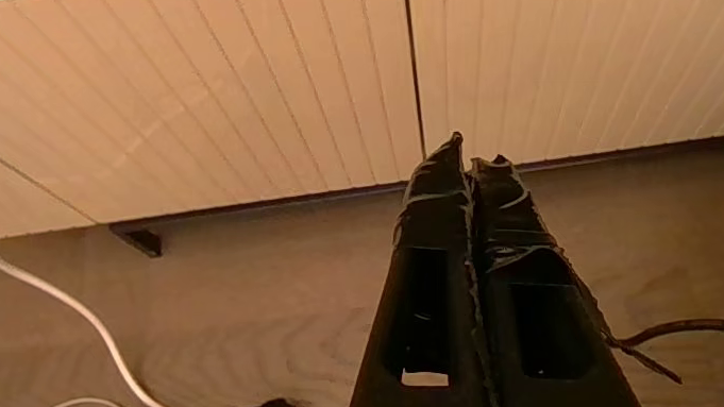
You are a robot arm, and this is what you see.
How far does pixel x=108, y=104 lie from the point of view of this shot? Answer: 446mm.
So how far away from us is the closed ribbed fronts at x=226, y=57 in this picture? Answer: 410mm.
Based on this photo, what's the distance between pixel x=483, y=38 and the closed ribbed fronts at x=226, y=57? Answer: 156mm.
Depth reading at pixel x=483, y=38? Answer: 419mm.
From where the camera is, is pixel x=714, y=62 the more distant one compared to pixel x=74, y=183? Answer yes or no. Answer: No.
